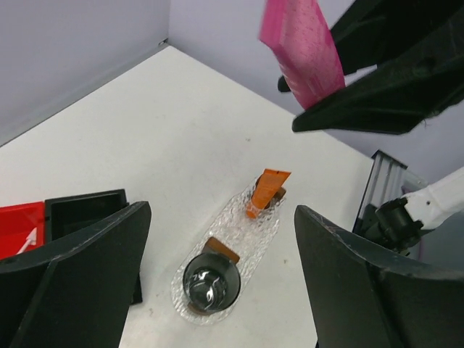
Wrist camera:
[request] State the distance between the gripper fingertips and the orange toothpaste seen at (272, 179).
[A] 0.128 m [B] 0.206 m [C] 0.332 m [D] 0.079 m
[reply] [C] 0.332 m
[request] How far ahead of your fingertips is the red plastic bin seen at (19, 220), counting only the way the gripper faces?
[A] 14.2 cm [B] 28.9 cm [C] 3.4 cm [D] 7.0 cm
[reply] [A] 14.2 cm
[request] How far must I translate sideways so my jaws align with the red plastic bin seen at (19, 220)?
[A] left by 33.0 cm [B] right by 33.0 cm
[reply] [A] left by 33.0 cm
